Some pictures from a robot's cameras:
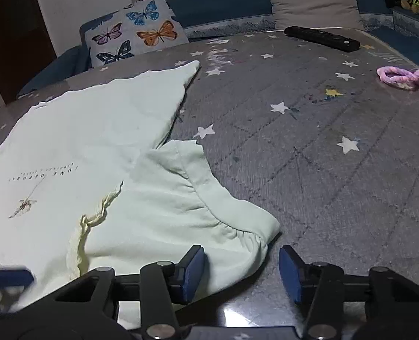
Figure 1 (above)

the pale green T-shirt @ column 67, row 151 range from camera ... 32.9 centimeters
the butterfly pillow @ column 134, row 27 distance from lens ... 152.9 centimeters
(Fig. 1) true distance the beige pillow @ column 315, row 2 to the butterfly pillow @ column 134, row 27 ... 115.9 centimeters
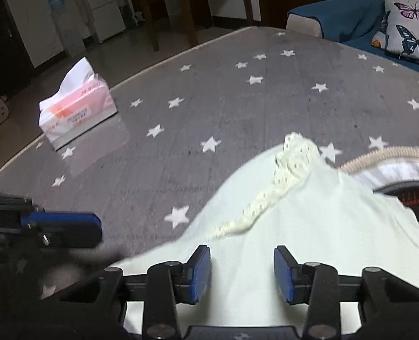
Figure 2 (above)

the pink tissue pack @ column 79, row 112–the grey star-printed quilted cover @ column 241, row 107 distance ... 25.0 centimeters
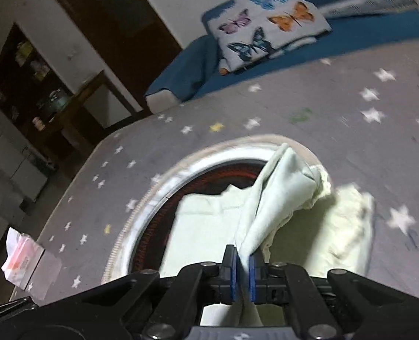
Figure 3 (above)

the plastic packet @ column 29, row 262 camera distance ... 52.9 centimeters
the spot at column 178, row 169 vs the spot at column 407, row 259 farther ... The spot at column 178, row 169
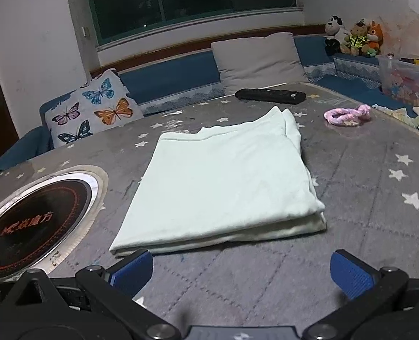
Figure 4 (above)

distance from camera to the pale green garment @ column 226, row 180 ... 26.8 centimeters
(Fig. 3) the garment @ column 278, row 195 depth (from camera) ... 15.5 centimeters
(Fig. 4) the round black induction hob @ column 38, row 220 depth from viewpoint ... 34.2 centimeters
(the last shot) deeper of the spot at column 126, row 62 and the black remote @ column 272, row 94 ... The spot at column 126, row 62
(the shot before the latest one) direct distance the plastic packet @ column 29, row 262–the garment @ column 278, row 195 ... 64.0 centimeters
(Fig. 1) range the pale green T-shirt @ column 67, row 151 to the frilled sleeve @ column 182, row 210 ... 21.8 centimeters
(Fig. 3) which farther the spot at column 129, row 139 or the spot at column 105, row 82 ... The spot at column 105, row 82
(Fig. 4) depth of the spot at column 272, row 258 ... 19.9 centimeters
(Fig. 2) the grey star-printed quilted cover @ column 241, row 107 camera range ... 35.7 centimeters
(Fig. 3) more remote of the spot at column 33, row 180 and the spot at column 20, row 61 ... The spot at column 33, row 180
